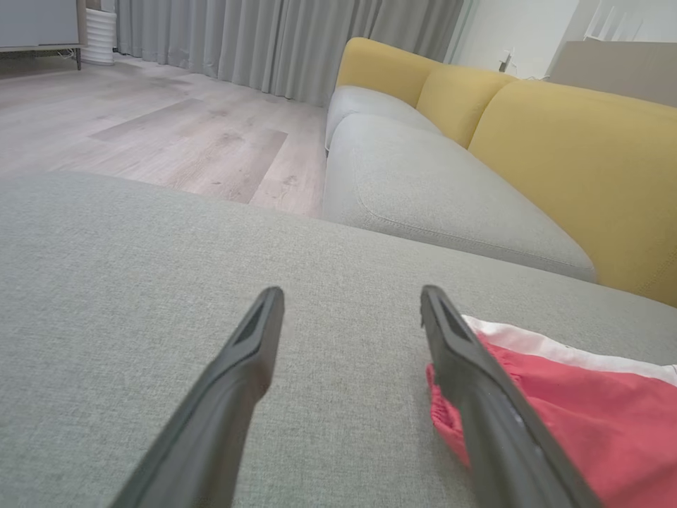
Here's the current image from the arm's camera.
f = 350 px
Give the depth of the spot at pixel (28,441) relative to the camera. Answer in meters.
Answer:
0.164 meters
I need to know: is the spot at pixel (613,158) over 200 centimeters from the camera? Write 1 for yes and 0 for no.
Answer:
0
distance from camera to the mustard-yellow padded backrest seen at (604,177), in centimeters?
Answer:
80.5 centimeters
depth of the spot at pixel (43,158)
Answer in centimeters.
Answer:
121.6 centimeters
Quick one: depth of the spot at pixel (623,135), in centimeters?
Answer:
78.5 centimeters
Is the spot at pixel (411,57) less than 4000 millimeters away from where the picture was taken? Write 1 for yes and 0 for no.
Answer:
1
